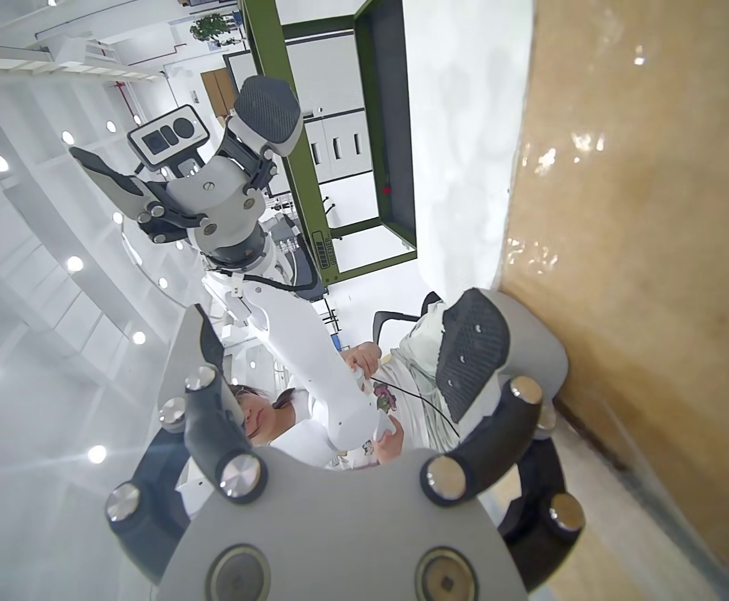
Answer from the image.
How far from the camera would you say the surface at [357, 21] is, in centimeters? 65.2
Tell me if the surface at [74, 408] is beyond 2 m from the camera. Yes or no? Yes.
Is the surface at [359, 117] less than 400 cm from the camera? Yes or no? Yes.
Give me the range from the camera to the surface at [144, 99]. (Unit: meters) 5.519
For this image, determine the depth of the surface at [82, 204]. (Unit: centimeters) 402.1
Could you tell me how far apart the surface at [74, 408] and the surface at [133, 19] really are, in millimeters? 6128
